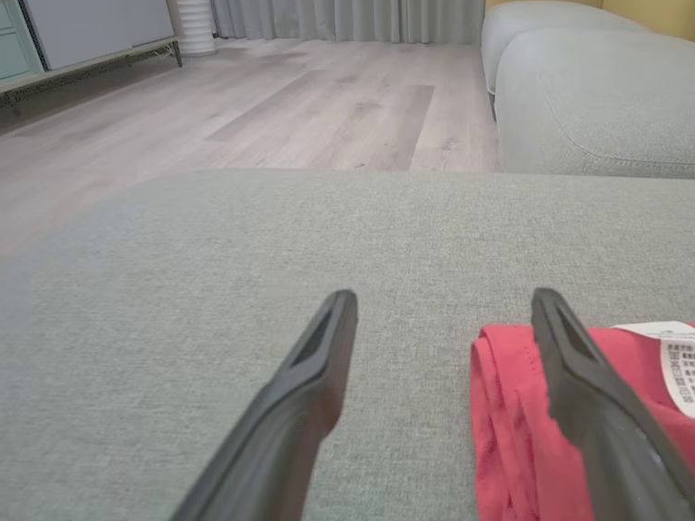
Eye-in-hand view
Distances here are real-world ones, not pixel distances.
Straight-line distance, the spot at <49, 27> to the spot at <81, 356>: 213.0 centimetres.
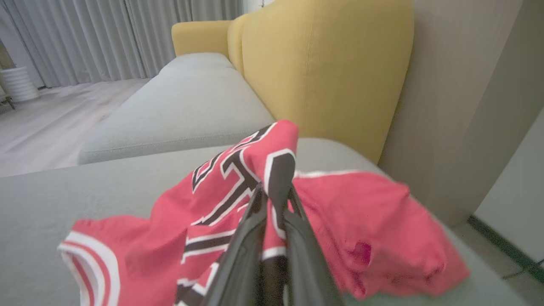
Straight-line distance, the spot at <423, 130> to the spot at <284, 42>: 44.1 centimetres.
